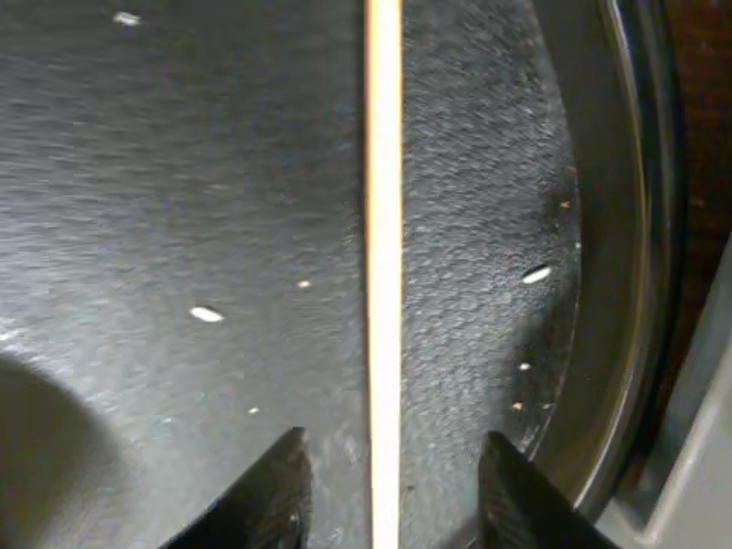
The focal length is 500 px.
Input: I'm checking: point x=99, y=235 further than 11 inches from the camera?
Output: No
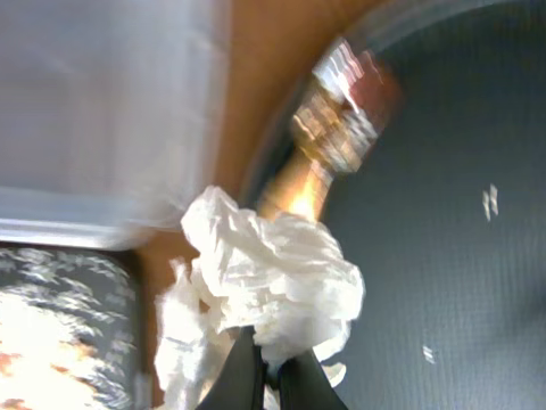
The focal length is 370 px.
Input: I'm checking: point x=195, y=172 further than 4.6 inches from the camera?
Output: Yes
